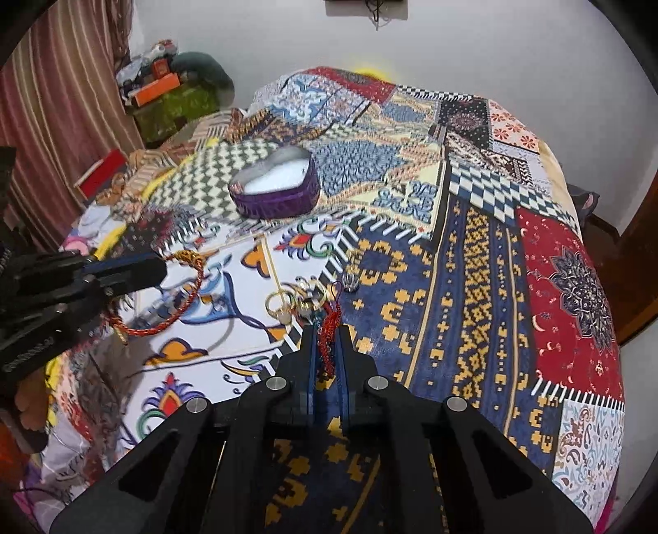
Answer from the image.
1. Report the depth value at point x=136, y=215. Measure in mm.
Approx. 366 millimetres.
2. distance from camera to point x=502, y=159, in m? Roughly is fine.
Approx. 0.41 metres.
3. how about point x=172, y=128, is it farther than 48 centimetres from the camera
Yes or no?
Yes.
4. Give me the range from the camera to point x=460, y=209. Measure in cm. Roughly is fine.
Approx. 20 centimetres.
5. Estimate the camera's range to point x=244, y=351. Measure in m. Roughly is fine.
Approx. 0.13 metres.
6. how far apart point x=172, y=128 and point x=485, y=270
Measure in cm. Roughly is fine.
Approx. 170 centimetres.
